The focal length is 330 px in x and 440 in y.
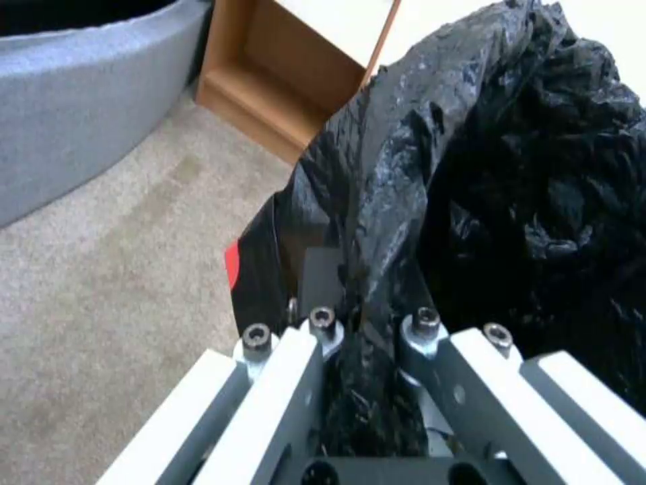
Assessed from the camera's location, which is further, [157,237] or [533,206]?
[157,237]

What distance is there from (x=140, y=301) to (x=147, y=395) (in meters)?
0.116

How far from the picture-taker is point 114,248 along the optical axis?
1.672ft

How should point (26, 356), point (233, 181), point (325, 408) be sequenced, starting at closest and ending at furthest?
point (325, 408)
point (26, 356)
point (233, 181)

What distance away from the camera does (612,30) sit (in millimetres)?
980

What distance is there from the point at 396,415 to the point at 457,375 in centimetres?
2.1

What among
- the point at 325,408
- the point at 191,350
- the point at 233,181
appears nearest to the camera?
the point at 325,408

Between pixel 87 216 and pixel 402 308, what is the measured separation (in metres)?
0.582

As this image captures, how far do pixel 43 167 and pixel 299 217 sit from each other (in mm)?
497

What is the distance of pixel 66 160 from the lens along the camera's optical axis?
489mm

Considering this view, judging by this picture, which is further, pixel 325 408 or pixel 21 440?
pixel 21 440

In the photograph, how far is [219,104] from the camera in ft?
2.925

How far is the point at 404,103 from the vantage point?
12.0 cm

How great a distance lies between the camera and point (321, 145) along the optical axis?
0.144m

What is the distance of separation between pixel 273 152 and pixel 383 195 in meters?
0.850

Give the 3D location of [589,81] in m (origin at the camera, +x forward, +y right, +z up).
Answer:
(0.165, 0.135, 0.061)

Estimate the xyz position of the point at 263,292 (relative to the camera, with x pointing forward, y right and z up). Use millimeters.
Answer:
(149, -27, -17)

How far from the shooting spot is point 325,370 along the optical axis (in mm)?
96

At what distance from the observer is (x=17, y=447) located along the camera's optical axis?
32.7 centimetres

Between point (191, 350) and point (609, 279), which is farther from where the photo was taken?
point (191, 350)

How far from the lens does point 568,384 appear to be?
2.87 inches

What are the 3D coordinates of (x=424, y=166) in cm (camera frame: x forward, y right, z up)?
(11.3, 3.5, 2.0)

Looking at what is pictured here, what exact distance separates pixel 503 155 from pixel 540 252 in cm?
5.1
